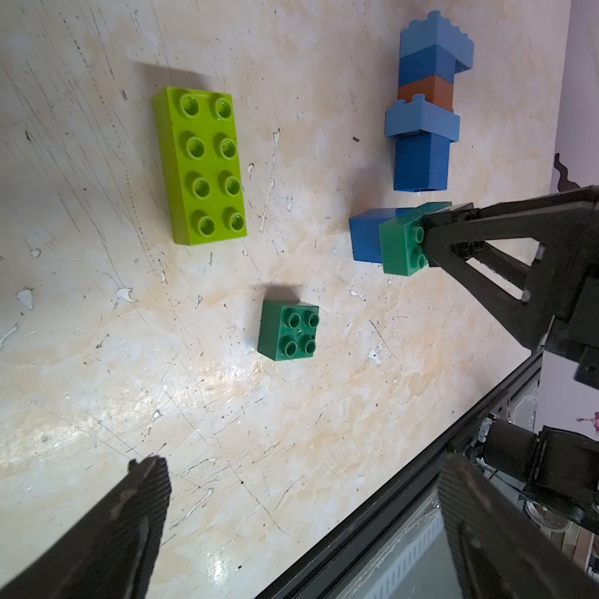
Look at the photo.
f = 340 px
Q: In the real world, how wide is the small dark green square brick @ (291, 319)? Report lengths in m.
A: 0.035 m.
